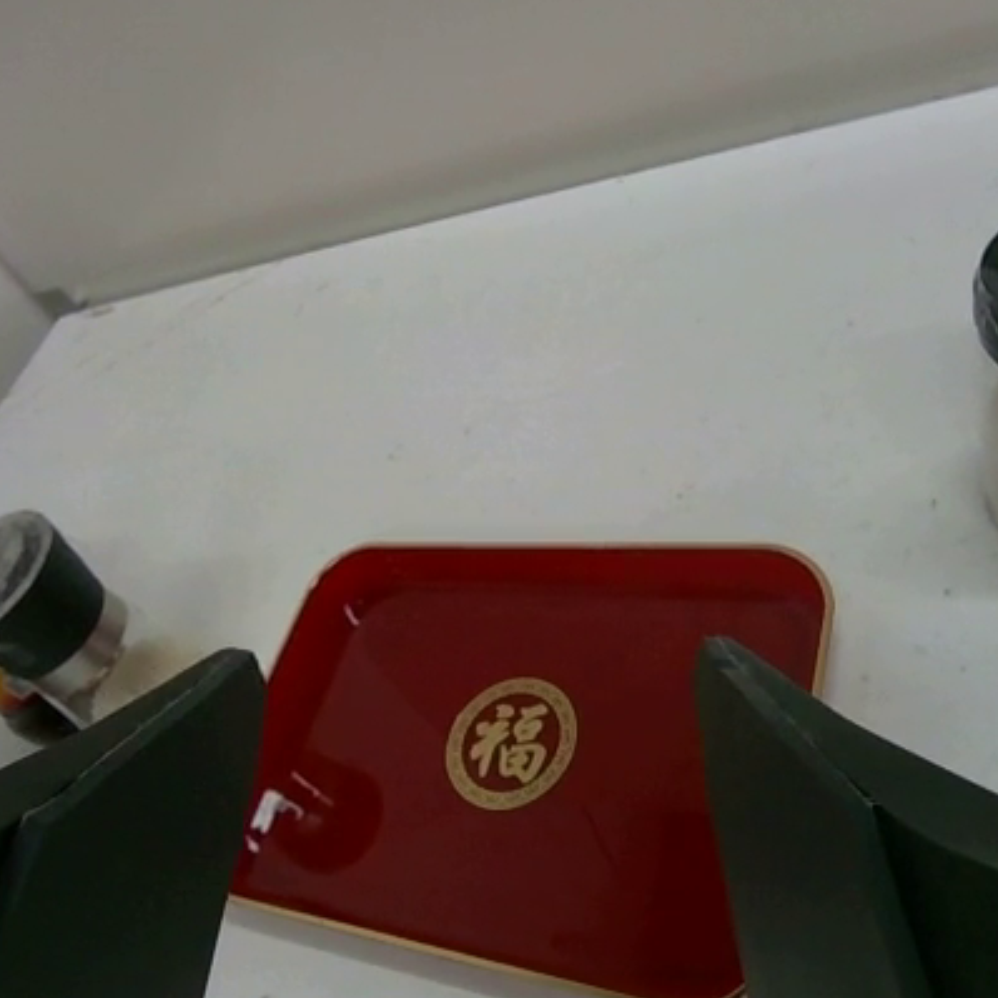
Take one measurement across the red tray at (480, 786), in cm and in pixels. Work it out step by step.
Actual span ~ 16.4 cm
Opposite edges: (475, 959), (578, 548)
Apparent span = sqrt((578 - 475)**2 + (959 - 548)**2) = 424 px
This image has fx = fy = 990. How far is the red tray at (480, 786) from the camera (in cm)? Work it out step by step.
Distance = focal length * actual span / apparent span = 990 * 16.4 / 424 = 38.3 cm
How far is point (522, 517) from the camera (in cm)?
45.8
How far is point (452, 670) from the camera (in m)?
0.42
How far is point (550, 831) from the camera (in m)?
0.35
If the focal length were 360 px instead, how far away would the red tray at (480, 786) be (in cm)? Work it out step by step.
Distance = focal length * actual span / apparent span = 360 * 16.4 / 424 = 13.9 cm
